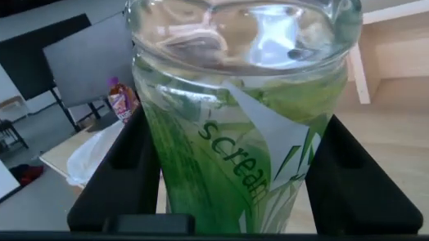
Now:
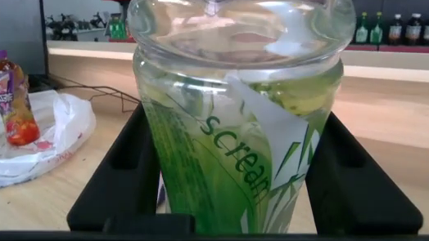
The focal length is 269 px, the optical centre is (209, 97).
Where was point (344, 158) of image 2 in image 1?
on the gripper
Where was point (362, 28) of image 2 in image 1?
out of view
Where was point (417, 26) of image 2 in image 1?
out of view
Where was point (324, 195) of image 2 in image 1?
on the gripper
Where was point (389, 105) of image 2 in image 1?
out of view
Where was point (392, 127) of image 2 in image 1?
out of view
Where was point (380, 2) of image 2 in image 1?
out of view
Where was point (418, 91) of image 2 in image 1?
out of view
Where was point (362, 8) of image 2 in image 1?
out of view
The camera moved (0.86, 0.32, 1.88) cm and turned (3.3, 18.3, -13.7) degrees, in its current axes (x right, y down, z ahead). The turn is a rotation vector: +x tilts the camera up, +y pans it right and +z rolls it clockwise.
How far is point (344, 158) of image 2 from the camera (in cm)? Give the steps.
In image 1: it moves with the camera, so can't triangulate
Depth ≈ 8.9 cm
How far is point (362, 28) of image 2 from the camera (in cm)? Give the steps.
In image 1: out of view, so can't triangulate
Depth ≈ 164.3 cm
